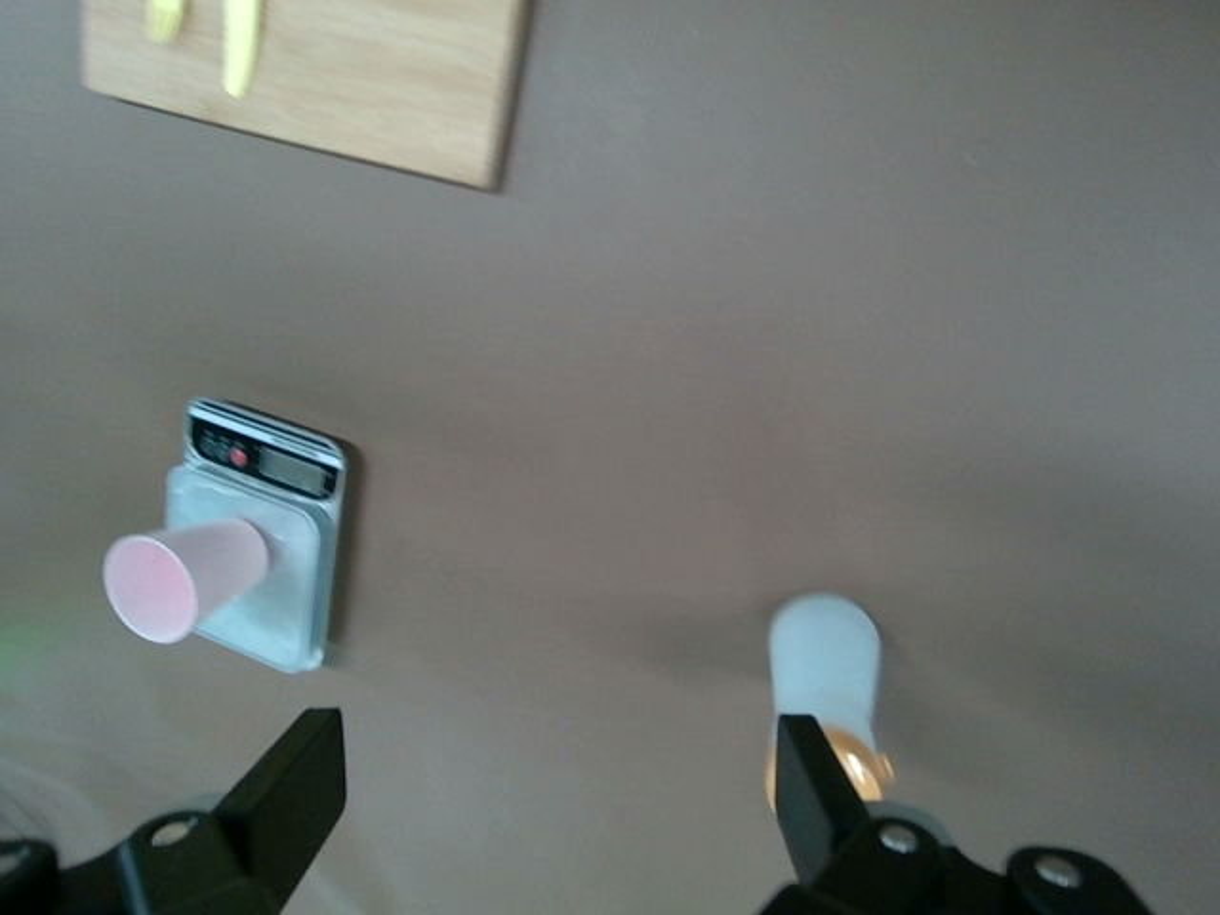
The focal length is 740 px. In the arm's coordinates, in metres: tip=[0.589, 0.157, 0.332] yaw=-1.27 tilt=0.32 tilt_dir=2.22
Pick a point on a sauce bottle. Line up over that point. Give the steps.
Sauce bottle: pixel (824, 664)
Where the gripper would land: (746, 441)
Offset right in the image ≈ 0.055 m
Offset up in the image ≈ -0.112 m
Image right, in the arm's axes = (cos(yaw), sin(yaw)) = (cos(-1.27), sin(-1.27)) = (0.296, -0.955)
Image up, in the arm's axes = (-sin(yaw), cos(yaw)) = (0.955, 0.296)
Move = offset right × image right + offset up × image up = 0.055 × (0.296, -0.955) + (-0.112) × (0.955, 0.296) = (-0.091, -0.086) m
Target = tip + move = (0.589, 0.157) + (-0.091, -0.086) = (0.498, 0.071) m
Length of the move = √((-0.091)² + (-0.086)²) = 0.125 m
Lined up before moving (within 0.02 m)? 0.125 ≥ 0.02, so no
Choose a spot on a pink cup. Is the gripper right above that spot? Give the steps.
Pink cup: pixel (187, 576)
Where the gripper would land: (746, 441)
Offset right in the image ≈ -0.349 m
Offset up in the image ≈ -0.082 m
Image right, in the arm's axes = (cos(yaw), sin(yaw)) = (cos(-1.27), sin(-1.27)) = (0.296, -0.955)
Image up, in the arm's axes = (-sin(yaw), cos(yaw)) = (0.955, 0.296)
Move = offset right × image right + offset up × image up = -0.349 × (0.296, -0.955) + (-0.082) × (0.955, 0.296) = (-0.182, 0.309) m
Target = tip + move = (0.589, 0.157) + (-0.182, 0.309) = (0.407, 0.466) m
Length of the move = √((-0.182)² + 0.309²) = 0.359 m
Lined up (within 0.02 m)? 0.359 ≥ 0.02, so no
